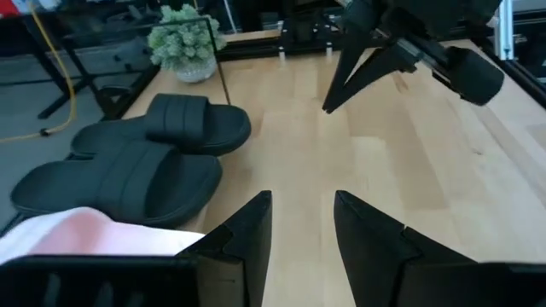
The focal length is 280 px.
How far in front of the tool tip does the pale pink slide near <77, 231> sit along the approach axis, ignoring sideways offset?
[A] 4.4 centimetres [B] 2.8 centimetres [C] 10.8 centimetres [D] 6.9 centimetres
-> C
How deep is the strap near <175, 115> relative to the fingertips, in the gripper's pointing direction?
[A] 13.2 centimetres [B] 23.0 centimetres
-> B
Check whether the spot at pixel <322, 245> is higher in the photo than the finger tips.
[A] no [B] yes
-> A
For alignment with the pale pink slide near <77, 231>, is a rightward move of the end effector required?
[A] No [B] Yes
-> A
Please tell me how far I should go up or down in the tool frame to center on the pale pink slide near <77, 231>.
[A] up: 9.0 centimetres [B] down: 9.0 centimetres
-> B
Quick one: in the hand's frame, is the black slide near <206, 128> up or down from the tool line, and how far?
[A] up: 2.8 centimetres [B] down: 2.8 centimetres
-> B
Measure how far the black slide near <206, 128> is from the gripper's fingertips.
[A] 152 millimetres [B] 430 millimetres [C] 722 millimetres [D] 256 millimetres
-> D
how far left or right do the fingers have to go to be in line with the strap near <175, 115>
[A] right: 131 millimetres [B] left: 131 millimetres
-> B
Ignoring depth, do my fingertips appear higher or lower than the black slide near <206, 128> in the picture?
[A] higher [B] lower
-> B
